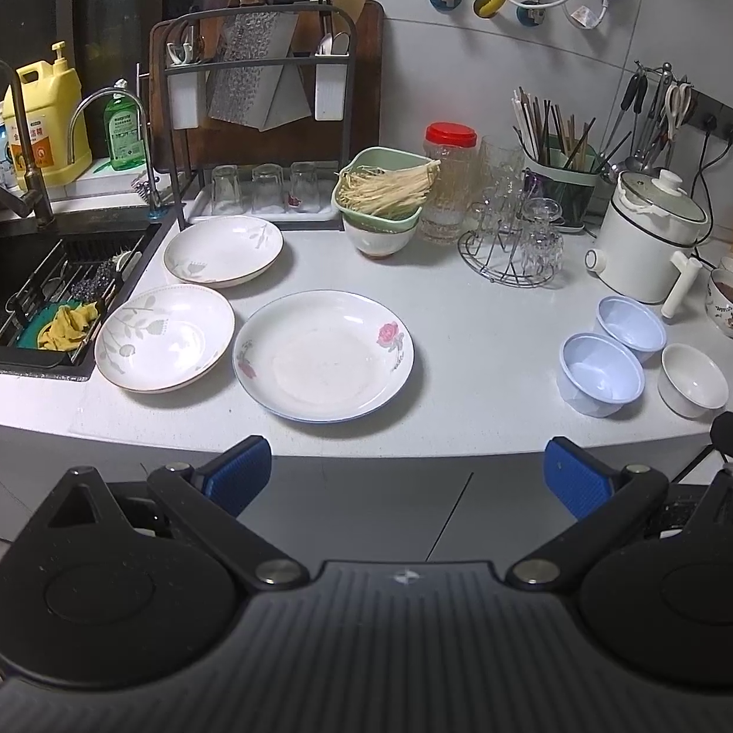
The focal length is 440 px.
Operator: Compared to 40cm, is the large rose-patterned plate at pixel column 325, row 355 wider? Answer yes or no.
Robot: No.
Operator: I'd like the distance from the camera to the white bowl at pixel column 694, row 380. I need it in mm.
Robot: 552mm.
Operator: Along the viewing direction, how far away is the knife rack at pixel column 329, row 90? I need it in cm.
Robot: 56.9cm.
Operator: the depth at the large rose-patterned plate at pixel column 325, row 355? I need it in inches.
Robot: 20.3in.
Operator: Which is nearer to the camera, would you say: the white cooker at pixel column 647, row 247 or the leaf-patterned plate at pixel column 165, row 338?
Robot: The leaf-patterned plate.
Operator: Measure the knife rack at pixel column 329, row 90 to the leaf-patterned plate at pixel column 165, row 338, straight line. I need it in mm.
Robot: 419mm.
